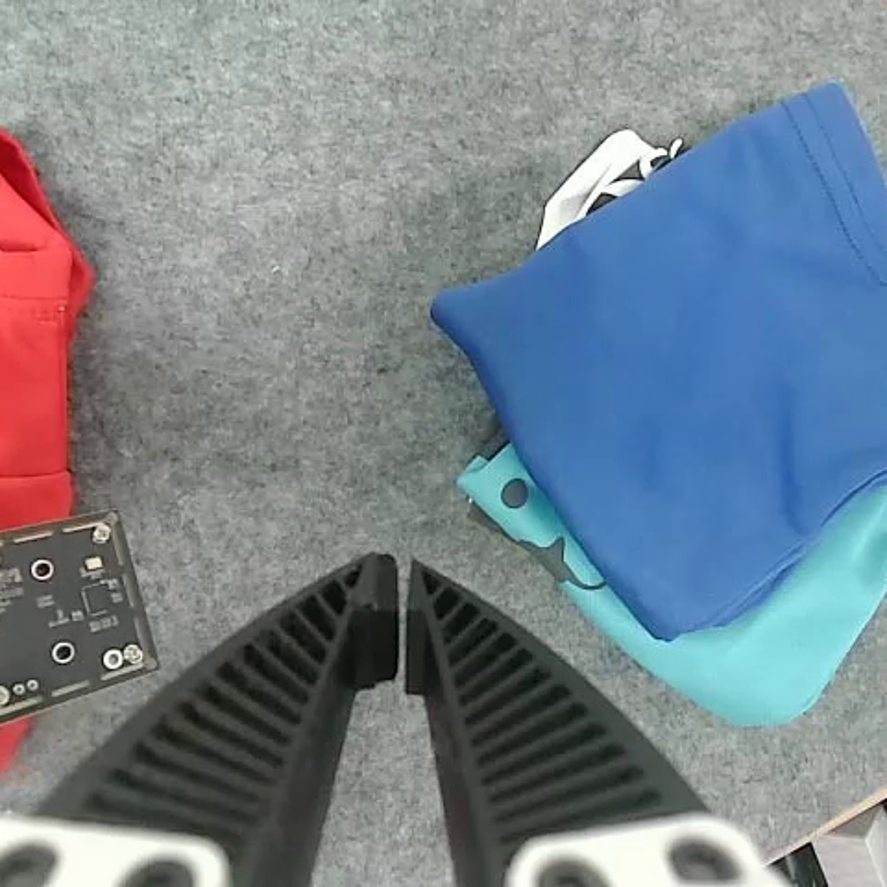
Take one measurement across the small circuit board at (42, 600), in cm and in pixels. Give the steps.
Real size ≈ 3.8 cm
Edges: (24, 528), (67, 700)
Size in pixels = sqrt((67 - 24)^2 + (700 - 528)^2) = 177 px
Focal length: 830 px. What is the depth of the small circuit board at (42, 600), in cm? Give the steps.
Depth = focal length * real size / size in pixels = 830 * 3.8 / 177 = 17.8 cm
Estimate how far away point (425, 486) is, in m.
0.31
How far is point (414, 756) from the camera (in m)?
0.29
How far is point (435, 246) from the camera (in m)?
0.33
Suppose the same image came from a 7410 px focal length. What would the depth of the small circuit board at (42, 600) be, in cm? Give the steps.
Depth = focal length * real size / size in pixels = 7410 * 3.8 / 177 = 159.1 cm
